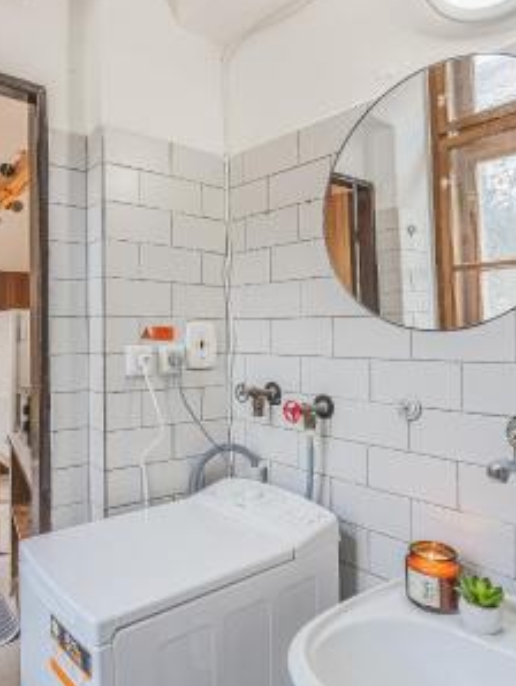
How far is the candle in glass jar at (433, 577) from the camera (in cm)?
97.8
